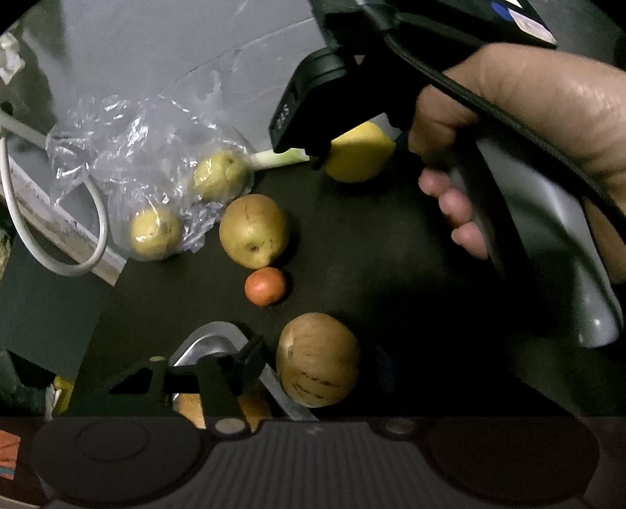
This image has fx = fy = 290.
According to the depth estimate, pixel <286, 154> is 28.6 cm from the camera.
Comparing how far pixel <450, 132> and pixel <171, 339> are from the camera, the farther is pixel <171, 339>.
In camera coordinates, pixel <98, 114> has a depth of 22.3 cm.
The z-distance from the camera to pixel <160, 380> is 7.8 cm.
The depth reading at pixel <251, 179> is 29.2 cm.
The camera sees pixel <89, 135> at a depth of 22.1 cm.
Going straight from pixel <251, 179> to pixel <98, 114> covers 20.8 cm.
